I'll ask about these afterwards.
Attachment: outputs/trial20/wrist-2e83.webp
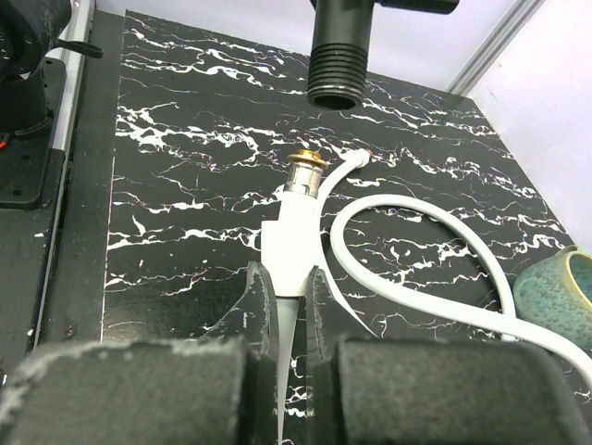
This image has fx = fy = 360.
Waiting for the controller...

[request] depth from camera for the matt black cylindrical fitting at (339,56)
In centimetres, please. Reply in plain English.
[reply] The z-distance from the camera to the matt black cylindrical fitting at (339,56) is 11.8 centimetres.
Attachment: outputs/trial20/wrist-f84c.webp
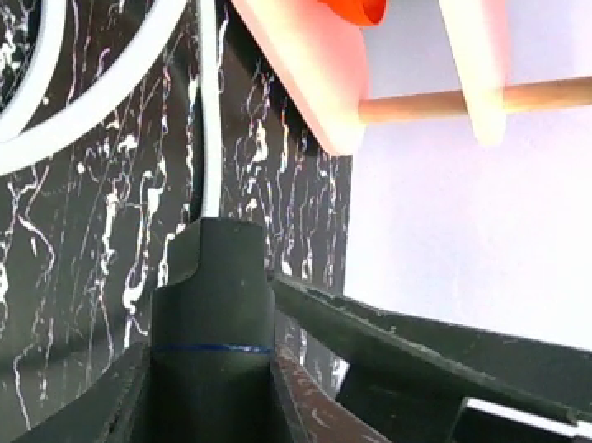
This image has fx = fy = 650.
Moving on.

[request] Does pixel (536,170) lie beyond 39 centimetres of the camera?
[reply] Yes
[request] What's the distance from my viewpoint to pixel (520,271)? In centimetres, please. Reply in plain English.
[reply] The distance from the camera to pixel (520,271) is 83.1 centimetres.
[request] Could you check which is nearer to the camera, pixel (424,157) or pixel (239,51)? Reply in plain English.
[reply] Weighing pixel (424,157) against pixel (239,51) for camera distance, the nearer is pixel (239,51).
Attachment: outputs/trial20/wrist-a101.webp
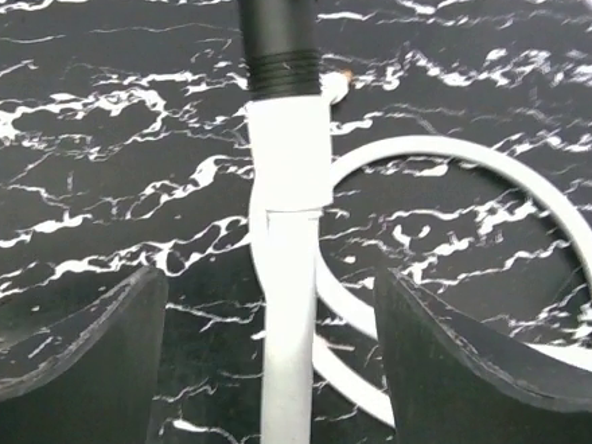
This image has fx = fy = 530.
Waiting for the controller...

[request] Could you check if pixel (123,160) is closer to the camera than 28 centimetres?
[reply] No
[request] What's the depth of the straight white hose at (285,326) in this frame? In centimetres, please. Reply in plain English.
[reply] By my estimate, the straight white hose at (285,326) is 14.3 centimetres from the camera.
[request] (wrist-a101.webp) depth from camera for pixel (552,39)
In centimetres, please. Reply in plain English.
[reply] From where the picture was taken, pixel (552,39) is about 59.0 centimetres away.
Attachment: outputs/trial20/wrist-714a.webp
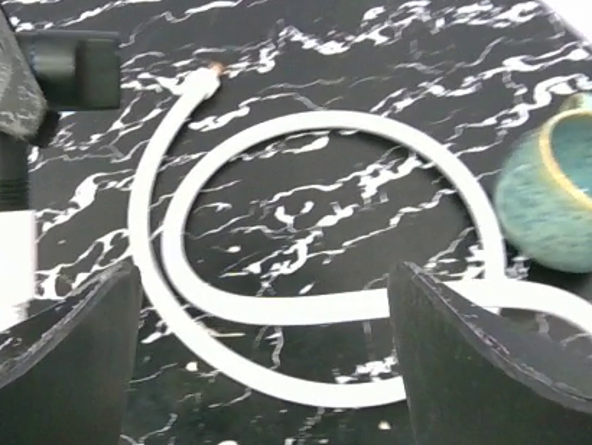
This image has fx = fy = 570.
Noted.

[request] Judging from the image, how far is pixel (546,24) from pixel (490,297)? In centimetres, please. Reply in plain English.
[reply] distance from pixel (546,24) to pixel (490,297) is roughly 44.0 centimetres
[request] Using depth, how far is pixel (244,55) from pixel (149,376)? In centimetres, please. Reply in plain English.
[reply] The Euclidean distance from pixel (244,55) to pixel (149,376) measures 30.7 centimetres.
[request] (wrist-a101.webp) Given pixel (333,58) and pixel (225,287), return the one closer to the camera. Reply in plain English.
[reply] In the comparison between pixel (333,58) and pixel (225,287), the closer to the camera is pixel (225,287).
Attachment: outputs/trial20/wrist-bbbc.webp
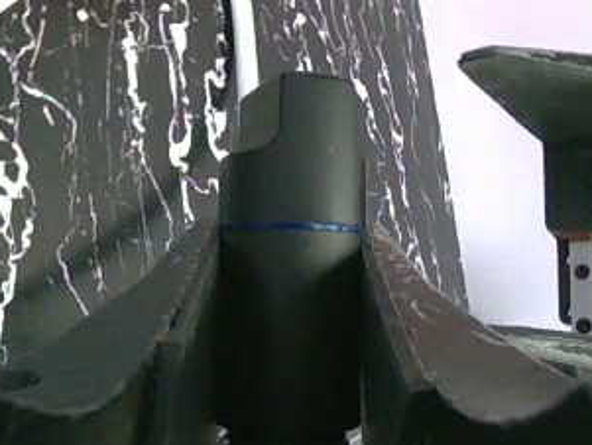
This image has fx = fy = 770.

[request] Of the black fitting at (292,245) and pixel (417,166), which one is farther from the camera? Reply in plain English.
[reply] Between pixel (417,166) and the black fitting at (292,245), the greater distance from the camera belongs to pixel (417,166).
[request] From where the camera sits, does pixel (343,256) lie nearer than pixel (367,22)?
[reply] Yes
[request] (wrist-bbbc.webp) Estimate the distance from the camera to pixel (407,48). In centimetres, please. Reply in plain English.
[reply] Seen from the camera, pixel (407,48) lies at a depth of 79.4 centimetres.
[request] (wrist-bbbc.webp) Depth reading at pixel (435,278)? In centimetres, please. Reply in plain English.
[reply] Looking through the camera, pixel (435,278) is about 77.9 centimetres away.
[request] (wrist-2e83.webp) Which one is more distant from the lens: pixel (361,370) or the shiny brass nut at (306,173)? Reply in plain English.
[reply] Measured from the camera, the farther of pixel (361,370) and the shiny brass nut at (306,173) is the shiny brass nut at (306,173).
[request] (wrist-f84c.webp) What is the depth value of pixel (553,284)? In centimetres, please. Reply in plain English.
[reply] The distance between the lens and pixel (553,284) is 81.4 centimetres.
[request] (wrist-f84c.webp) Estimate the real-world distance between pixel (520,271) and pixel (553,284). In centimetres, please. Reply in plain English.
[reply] Measured in 3D, the distance from pixel (520,271) to pixel (553,284) is 4.0 centimetres.
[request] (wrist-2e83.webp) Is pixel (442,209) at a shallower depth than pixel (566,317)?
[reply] No
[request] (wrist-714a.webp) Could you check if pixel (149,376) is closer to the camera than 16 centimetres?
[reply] No
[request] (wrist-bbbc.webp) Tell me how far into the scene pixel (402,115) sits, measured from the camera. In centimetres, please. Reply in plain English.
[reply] Relative to the camera, pixel (402,115) sits at a depth of 75.7 centimetres.
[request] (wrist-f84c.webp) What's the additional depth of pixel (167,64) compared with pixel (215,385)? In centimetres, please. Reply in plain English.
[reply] Taking pixel (215,385) as the reference, pixel (167,64) is farther away by 38.4 centimetres.
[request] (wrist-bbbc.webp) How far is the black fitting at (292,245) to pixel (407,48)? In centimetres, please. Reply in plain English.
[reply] The Euclidean distance from the black fitting at (292,245) to pixel (407,48) measures 70.9 centimetres.
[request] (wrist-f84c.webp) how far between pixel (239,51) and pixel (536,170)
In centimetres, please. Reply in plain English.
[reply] As the crow flies, pixel (239,51) to pixel (536,170) is 43.5 centimetres.
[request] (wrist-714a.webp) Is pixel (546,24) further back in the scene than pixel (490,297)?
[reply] Yes
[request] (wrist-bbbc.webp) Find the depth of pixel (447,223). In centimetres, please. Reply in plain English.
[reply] From the lens, pixel (447,223) is about 82.2 centimetres away.
